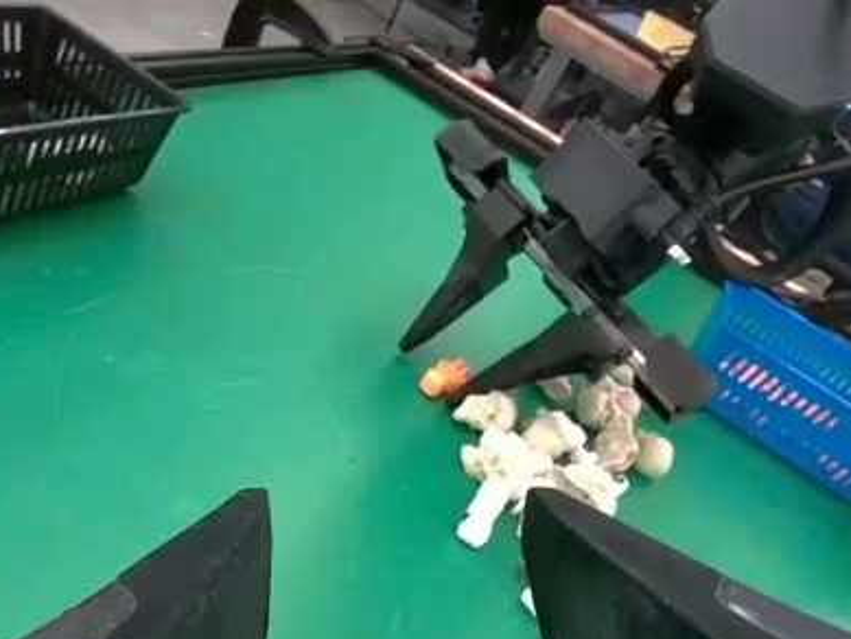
L/R of the small orange figurine w.r.t. gripper = right
fingertip-to-blue basket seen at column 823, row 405 distance = 43.0 centimeters
fingers to the small orange figurine forward along the gripper's pointing direction = 23.4 centimeters
